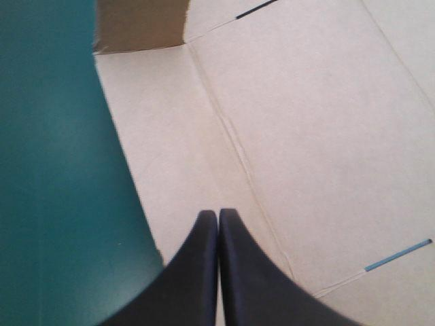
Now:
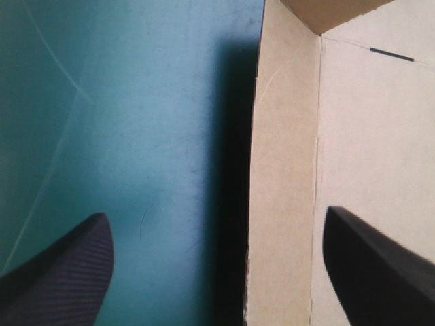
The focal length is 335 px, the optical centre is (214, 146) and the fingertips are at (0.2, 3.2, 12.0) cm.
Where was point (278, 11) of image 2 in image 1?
[117, 62]
